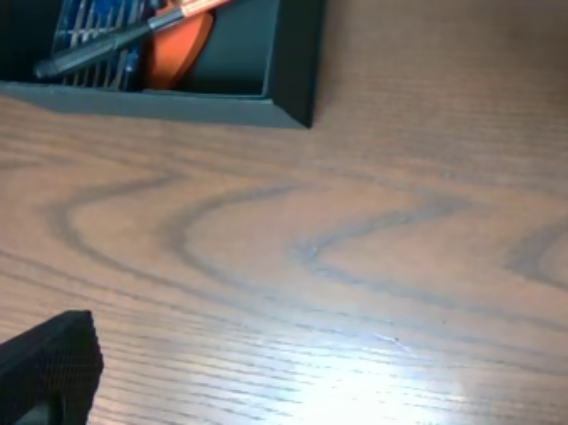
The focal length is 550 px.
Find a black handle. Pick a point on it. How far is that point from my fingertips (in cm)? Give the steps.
Where the fingertips would meet: pixel (352, 357), depth ≈ 9.5 cm
Black handle: pixel (87, 54), depth ≈ 35.6 cm
Forward = object depth − fingertip depth = 35.6 − 9.5 = 26.1 cm
Right of the fingertips ≈ -17.4 cm
Down from the fingertips ≈ -10.3 cm
Total distance = √(forward² + right² + down²) = √(26.1² + (-17.4)² + (-10.3)²) = 33.0 cm
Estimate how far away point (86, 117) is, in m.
0.406
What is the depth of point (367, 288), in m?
0.346
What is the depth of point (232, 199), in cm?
37.3
